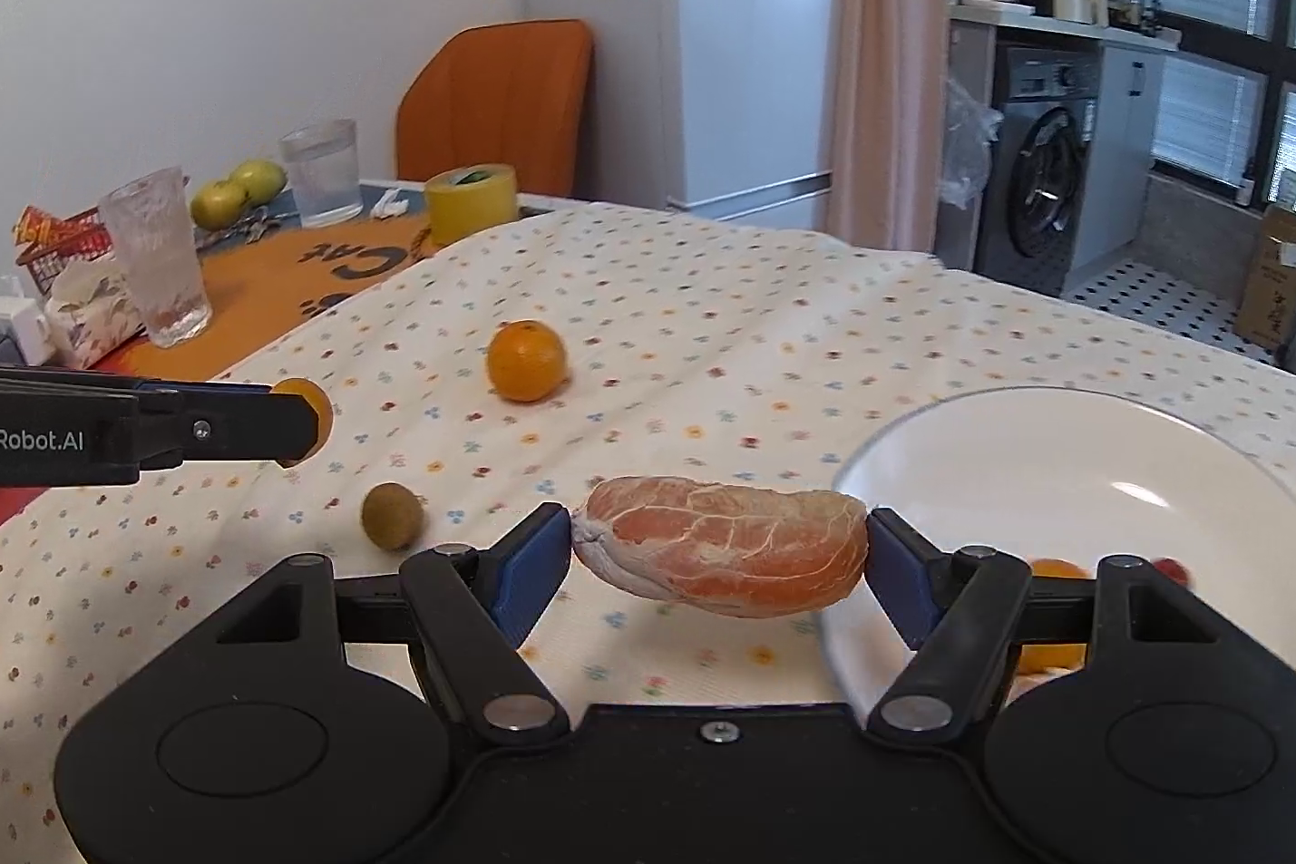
Let me know whether the whole orange @ <524, 361> exceeds 1 inch in width. Reply YES or NO.
YES
Compare the depth of the whole orange @ <524, 361> and the white plate @ <1109, 447>; which is closer to the camera?
The white plate
When you look at this picture and think about how far things are from the camera, which would you say is nearer, the small brownish-green round fruit @ <392, 514> or the orange mat @ <336, 265>?
The small brownish-green round fruit
